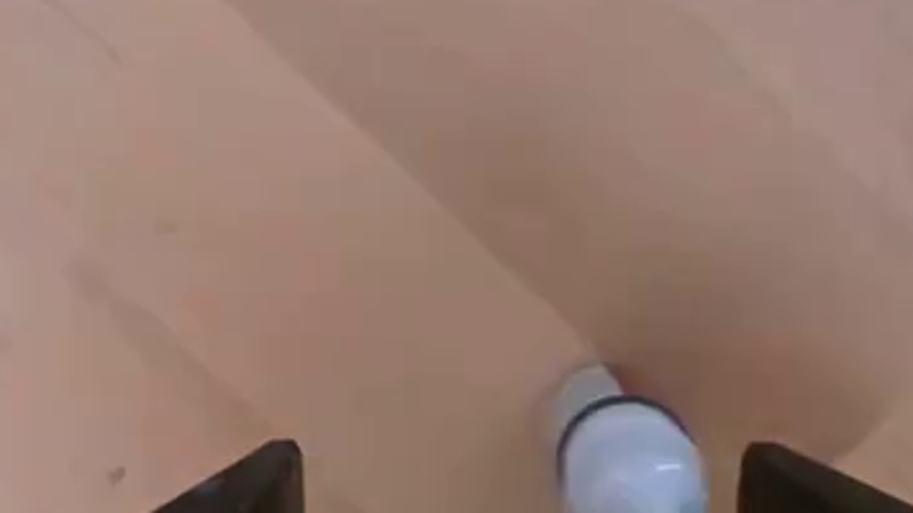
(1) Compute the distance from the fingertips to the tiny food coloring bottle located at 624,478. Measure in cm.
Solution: 1.1 centimetres
